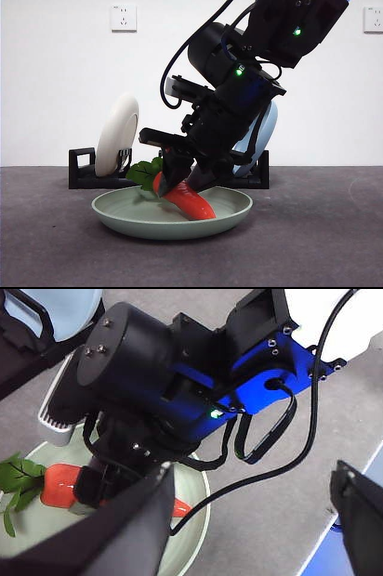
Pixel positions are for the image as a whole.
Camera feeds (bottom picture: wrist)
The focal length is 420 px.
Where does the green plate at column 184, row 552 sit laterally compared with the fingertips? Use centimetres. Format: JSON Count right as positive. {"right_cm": -6.7}
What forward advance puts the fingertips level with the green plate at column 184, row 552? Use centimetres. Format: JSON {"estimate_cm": 20.7}
